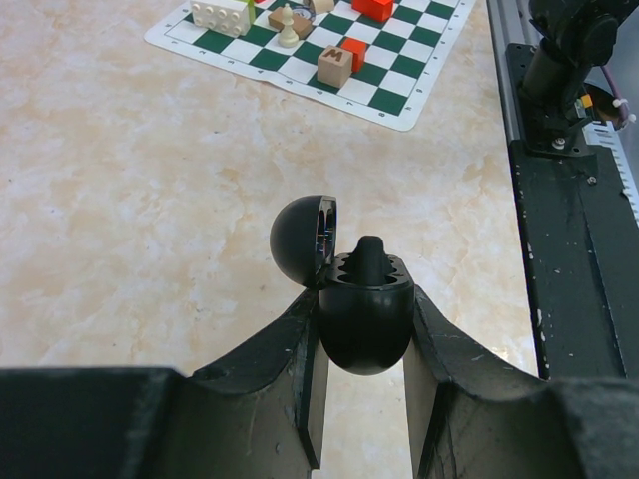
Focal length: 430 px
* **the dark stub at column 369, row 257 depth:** 11 centimeters.
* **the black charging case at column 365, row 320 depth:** 10 centimeters.
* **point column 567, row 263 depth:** 37 centimeters.
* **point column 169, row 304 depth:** 34 centimeters.
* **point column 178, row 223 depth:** 38 centimeters.
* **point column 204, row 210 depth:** 39 centimeters.
